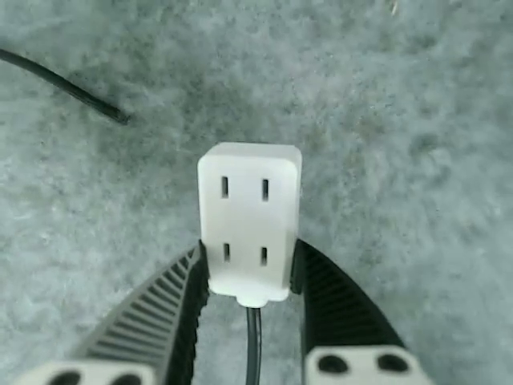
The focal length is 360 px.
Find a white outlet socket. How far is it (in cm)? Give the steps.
Location: (249, 212)
Opposite edges: (200, 223), (298, 227)
Apparent span = √((298 - 200)² + (227 - 223)²) = 98 px
True span ≈ 3.1 cm
Distance from the camera = focal length × true span / apparent span = 360 × 3.1 / 98 = 11.4 cm
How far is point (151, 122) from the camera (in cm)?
13.2
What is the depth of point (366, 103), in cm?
12.5
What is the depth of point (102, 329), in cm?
8.5
